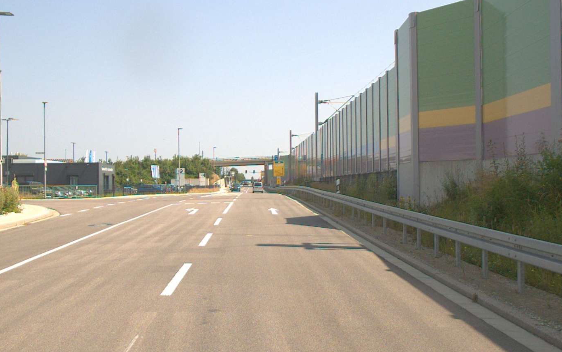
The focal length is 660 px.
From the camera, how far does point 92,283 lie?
9.79m

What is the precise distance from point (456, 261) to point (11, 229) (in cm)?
1543

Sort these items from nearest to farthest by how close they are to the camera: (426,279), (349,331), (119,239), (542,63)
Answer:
(349,331) → (426,279) → (542,63) → (119,239)

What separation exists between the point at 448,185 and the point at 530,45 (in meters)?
5.17

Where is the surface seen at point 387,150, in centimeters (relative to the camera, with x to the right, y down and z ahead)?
(517, -117, 3240)

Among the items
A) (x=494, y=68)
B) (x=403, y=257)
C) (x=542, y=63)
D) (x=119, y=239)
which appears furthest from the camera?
(x=494, y=68)

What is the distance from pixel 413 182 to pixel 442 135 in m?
1.82

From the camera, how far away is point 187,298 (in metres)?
8.47

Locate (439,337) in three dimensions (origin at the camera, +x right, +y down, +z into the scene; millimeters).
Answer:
(1534, 1494, 6486)

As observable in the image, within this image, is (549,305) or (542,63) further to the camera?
(542,63)

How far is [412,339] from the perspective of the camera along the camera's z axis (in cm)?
649

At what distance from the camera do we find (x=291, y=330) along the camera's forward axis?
672cm

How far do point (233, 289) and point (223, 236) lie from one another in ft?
26.5

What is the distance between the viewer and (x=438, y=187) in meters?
20.8

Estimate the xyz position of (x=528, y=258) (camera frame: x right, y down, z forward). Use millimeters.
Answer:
(3090, 984, 8379)

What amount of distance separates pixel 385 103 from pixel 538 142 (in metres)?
19.5

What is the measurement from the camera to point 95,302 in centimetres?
823

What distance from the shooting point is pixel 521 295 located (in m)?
8.63

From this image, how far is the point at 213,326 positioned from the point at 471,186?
11.5m

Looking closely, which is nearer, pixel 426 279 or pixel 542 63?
pixel 426 279

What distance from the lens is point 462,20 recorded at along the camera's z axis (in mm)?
20007

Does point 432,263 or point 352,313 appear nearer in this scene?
point 352,313

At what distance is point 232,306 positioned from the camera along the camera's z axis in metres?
8.02
